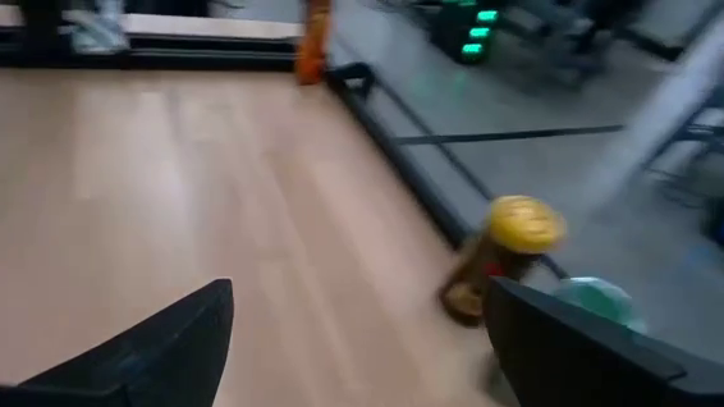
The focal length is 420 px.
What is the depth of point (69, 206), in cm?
36.2
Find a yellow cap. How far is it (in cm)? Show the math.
Pixel: (526, 225)
Endpoints: (489, 216), (563, 235)
Span in the image = sqrt((563 - 489)^2 + (235 - 216)^2) = 76 px
True span: about 5.1 cm
Distance = focal length * true span / span in the image = 420 * 5.1 / 76 = 28.2 cm
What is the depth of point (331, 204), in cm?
43.1
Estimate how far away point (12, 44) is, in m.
0.502
